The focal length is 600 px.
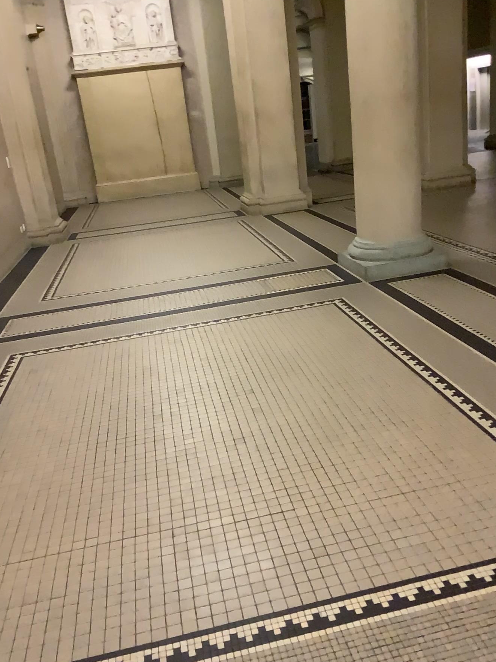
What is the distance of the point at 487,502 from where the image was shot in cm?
208

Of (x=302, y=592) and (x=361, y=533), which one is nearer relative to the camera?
(x=302, y=592)

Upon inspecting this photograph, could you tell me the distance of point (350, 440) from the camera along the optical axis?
259 centimetres

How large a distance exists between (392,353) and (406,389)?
0.48 m

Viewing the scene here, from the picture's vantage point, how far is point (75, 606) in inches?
73.1

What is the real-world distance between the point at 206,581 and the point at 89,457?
3.35 ft

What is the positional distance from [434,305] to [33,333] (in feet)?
9.68

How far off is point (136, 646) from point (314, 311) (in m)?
2.93

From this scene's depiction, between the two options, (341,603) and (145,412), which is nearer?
(341,603)

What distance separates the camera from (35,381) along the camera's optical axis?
3664 millimetres

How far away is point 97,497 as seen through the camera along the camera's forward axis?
2396mm

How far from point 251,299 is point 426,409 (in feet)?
7.25

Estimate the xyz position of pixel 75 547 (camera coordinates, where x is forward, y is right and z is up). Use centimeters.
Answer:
(212, -61, -76)

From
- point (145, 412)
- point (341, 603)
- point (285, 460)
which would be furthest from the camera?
point (145, 412)

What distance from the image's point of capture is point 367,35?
14.5 feet

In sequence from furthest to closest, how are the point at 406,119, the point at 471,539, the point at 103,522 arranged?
the point at 406,119
the point at 103,522
the point at 471,539

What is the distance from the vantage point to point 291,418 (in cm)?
283

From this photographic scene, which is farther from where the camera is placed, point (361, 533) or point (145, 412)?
point (145, 412)

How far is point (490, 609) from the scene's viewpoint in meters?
1.66

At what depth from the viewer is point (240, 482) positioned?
7.84 ft

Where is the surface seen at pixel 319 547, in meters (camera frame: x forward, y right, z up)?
(1.98, 0.24, -0.71)

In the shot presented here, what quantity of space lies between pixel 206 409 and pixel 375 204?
8.73 ft

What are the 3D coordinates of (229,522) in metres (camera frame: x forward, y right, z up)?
(2.16, -0.07, -0.69)
